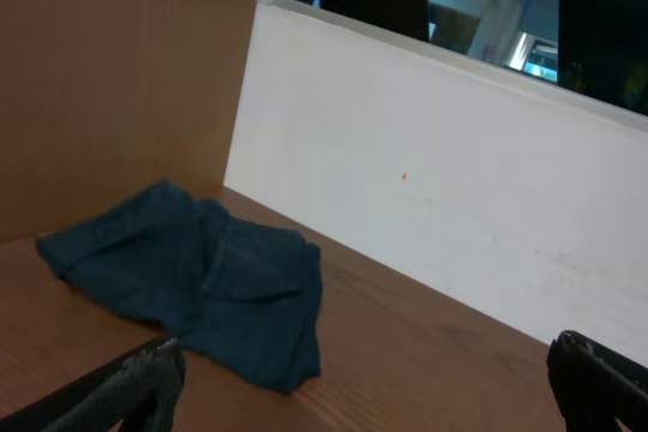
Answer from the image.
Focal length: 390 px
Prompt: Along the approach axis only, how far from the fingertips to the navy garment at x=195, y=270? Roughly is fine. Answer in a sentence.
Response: The along-axis distance from the fingertips to the navy garment works out to 13 inches.

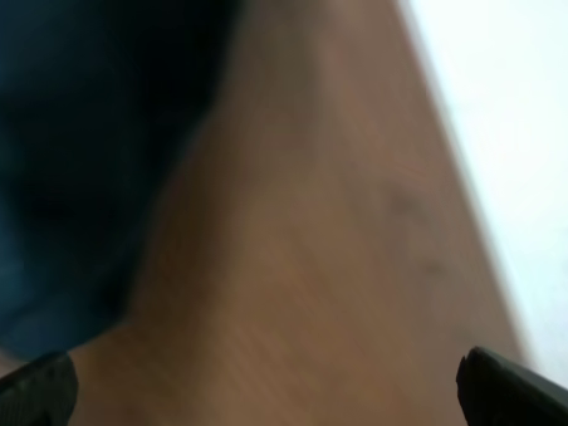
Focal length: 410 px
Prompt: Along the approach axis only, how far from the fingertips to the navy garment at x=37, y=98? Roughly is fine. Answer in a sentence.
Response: The along-axis distance from the fingertips to the navy garment works out to 3 inches.

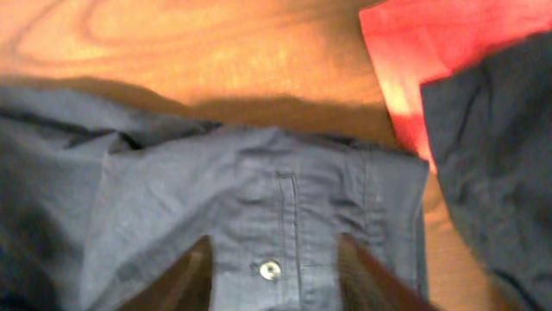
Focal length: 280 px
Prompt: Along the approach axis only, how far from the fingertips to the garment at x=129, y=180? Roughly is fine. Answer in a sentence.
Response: The along-axis distance from the fingertips to the garment at x=129, y=180 works out to 6 inches.

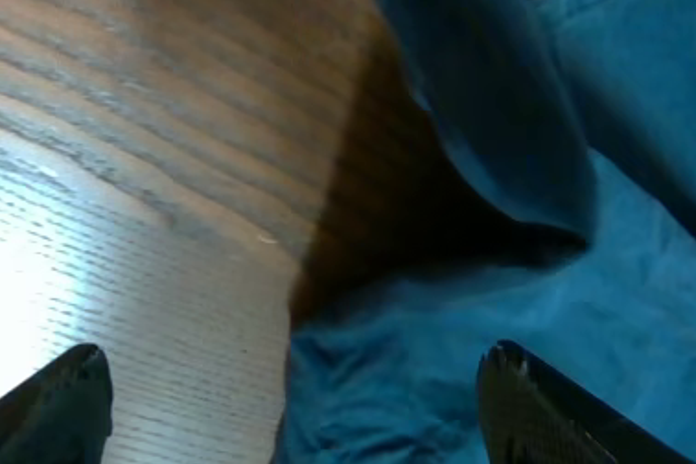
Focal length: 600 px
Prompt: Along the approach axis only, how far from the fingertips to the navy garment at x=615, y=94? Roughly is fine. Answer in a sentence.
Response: The along-axis distance from the fingertips to the navy garment works out to 7 inches.

